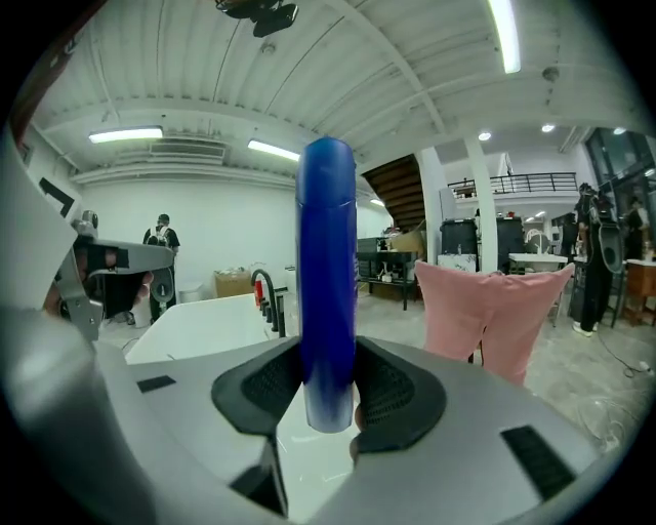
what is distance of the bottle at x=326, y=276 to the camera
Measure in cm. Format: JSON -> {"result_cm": 7.8}
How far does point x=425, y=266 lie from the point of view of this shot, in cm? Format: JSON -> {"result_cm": 53.0}
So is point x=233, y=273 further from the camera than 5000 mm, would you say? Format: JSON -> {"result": false}
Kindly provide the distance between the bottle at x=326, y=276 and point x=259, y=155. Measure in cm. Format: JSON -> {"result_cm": 352.3}
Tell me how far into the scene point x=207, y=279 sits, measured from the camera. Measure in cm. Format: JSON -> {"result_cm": 253.6}
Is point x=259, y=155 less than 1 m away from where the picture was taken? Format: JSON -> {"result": false}
